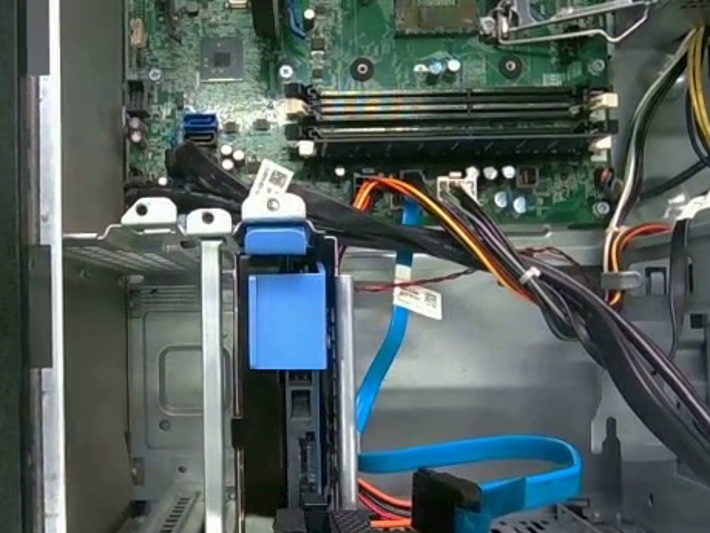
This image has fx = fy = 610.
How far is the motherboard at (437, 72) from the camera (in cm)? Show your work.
Actual span ≈ 24.6 cm
Opposite edges: (128, 65), (609, 76)
Span in the image = √((609 − 128)² + (76 − 65)²) = 481 px
Distance from the camera = focal length × actual span ÷ span in the image = 610 × 24.6 ÷ 481 = 31.2 cm
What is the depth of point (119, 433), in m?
0.293
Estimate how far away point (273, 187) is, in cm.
23.9
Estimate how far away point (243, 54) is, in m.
0.312
